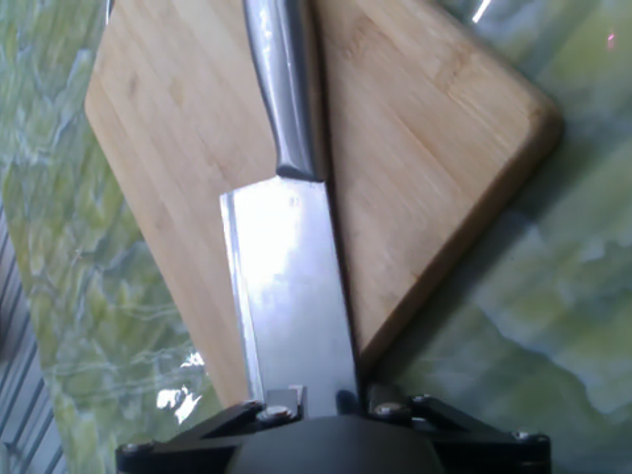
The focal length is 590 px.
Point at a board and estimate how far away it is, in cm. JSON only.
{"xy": [447, 127], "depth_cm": 22.0}
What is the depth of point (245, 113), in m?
0.32
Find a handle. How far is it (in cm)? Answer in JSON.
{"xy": [279, 21], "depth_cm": 26.1}
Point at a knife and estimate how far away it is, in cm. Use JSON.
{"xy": [277, 211], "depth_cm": 24.8}
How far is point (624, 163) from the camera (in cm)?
19.1
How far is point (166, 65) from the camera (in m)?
0.38
